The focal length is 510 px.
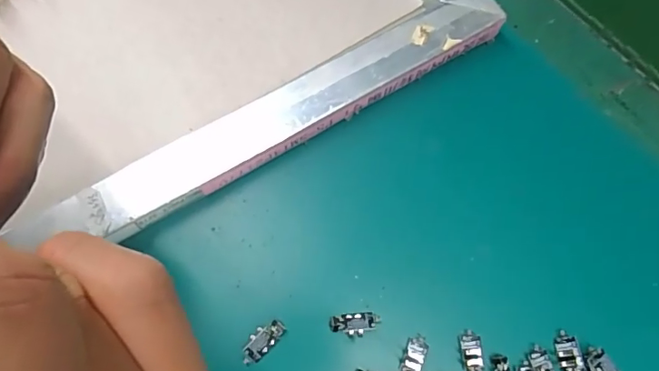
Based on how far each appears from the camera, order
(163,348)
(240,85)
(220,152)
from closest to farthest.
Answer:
(163,348), (220,152), (240,85)

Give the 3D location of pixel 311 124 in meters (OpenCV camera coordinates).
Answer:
(-0.010, -0.035, 0.290)

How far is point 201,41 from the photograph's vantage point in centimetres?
32.7

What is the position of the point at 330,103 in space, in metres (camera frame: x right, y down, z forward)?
(0.001, -0.047, 0.292)

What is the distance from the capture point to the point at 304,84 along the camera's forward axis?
11.64 inches

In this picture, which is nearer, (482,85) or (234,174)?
(234,174)

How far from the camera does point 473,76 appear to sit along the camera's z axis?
0.330 m

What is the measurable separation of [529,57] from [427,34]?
78mm

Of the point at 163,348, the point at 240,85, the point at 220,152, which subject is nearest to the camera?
the point at 163,348

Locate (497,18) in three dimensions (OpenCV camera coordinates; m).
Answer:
(0.104, -0.103, 0.314)

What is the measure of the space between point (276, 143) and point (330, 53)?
72 millimetres

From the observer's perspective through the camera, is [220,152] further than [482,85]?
No

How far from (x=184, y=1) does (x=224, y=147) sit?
0.400ft

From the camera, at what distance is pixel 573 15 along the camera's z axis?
346 mm

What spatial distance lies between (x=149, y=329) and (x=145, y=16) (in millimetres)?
289

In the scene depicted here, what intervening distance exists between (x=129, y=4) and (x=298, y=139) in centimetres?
15.7

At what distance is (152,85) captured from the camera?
0.318 metres

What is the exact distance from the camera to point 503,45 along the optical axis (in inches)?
13.18

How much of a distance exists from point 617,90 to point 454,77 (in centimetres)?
10.5

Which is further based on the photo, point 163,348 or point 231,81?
point 231,81

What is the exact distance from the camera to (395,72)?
301 millimetres

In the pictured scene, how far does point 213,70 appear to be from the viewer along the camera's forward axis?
0.318 meters

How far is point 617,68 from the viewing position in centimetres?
33.5
